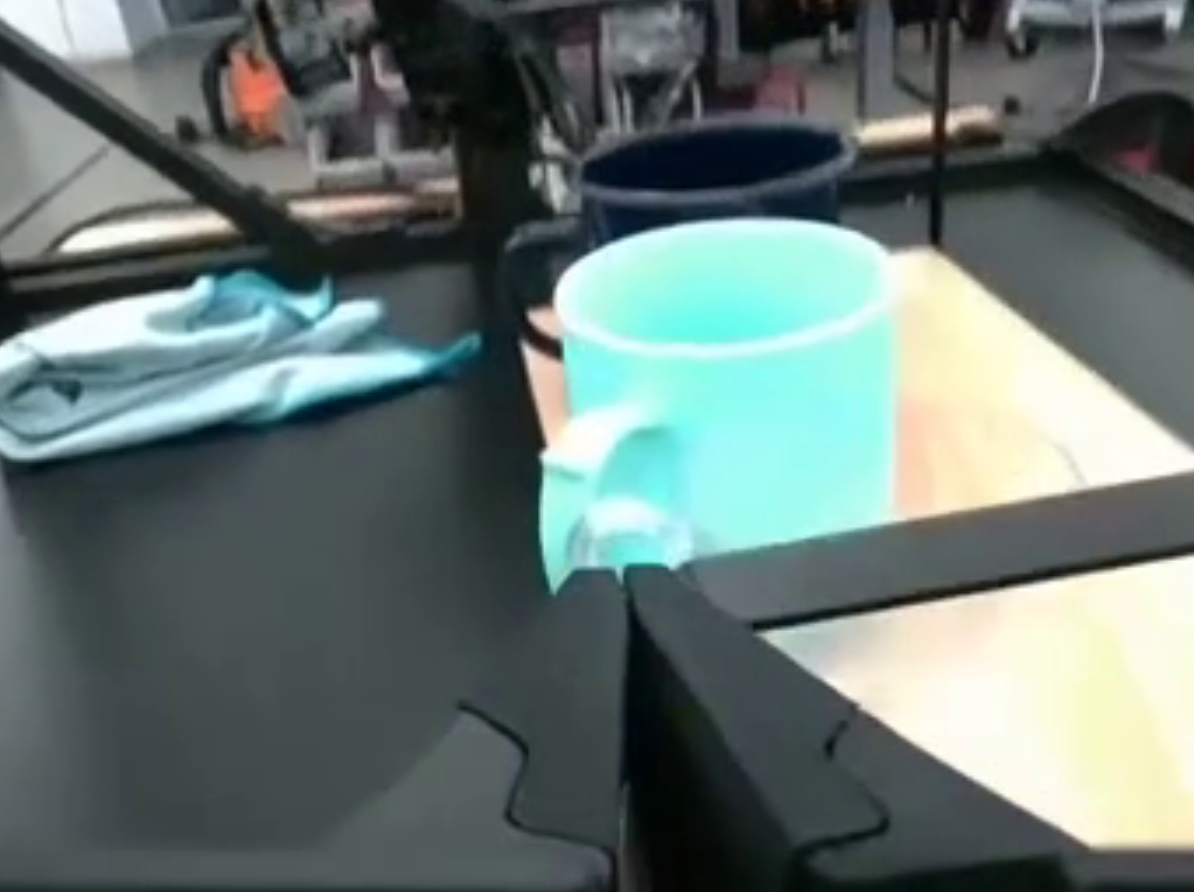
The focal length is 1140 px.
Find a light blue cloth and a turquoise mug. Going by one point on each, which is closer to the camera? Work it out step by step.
Light blue cloth: pixel (225, 355), depth ≈ 57.6 cm
Turquoise mug: pixel (723, 452), depth ≈ 26.6 cm
Compare the depths: 26.6 < 57.6
Closer to the camera: turquoise mug
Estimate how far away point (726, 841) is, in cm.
7.1
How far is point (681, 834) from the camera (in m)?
0.08
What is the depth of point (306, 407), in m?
0.57
